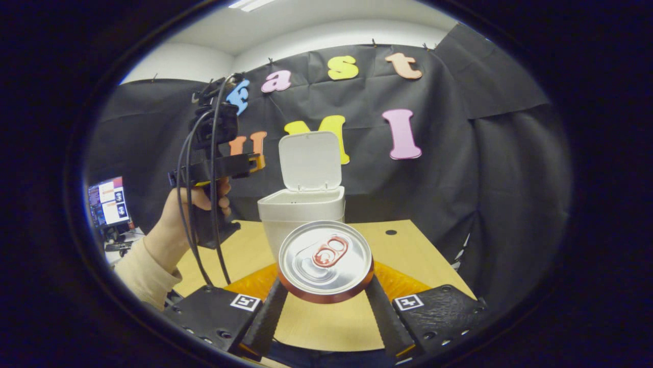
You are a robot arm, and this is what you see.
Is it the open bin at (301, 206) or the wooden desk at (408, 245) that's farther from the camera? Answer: The wooden desk
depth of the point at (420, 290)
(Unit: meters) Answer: Approximately 0.071 m
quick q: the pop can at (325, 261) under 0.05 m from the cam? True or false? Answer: False
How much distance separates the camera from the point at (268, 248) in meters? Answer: Approximately 0.563 m
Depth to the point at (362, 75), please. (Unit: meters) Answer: Approximately 0.699 m
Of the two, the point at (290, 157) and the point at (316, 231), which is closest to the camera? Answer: The point at (316, 231)
